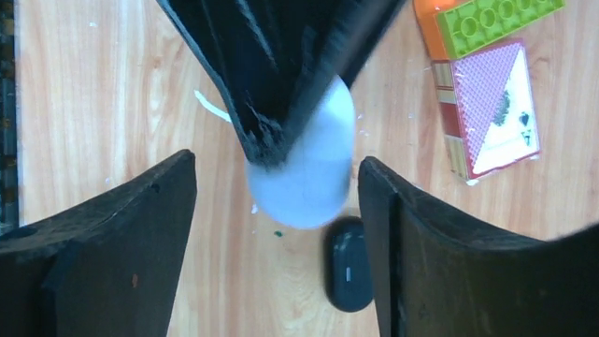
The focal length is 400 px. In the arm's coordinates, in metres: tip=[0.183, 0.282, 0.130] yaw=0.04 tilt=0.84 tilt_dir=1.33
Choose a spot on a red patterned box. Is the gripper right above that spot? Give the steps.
Red patterned box: pixel (481, 80)
Spot straight below the gripper: (233, 129)
Error right in the image: about 0.171 m
Error up in the image: about 0.030 m
Image right, in the arm's axes = (cos(yaw), sin(yaw)) = (cos(0.04), sin(0.04)) = (0.999, 0.040)
Image up, in the arm's axes = (-sin(yaw), cos(yaw)) = (-0.040, 0.999)
Move = error right * image right + error up * image up = 0.171 * (0.999, 0.040) + 0.030 * (-0.040, 0.999) = (0.170, 0.037) m
Goal = tip + move = (0.183, 0.282) + (0.170, 0.037) = (0.353, 0.319) m
Distance to move = sqrt(0.170^2 + 0.037^2) = 0.174 m
Lined up (within 0.02 m)? 0.174 >= 0.02, so no
